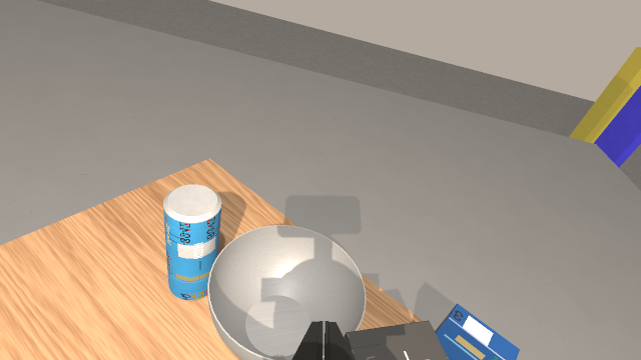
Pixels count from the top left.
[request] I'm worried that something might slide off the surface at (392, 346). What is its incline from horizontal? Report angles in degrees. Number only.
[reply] 0
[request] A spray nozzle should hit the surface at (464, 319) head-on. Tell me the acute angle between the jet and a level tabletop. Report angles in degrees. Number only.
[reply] 90
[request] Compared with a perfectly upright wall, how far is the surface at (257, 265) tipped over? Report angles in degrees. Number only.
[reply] 32
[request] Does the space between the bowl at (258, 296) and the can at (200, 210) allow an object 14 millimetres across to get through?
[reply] no
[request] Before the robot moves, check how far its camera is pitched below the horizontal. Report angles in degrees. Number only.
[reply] 37
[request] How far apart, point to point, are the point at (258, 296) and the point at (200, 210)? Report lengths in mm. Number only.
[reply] 143
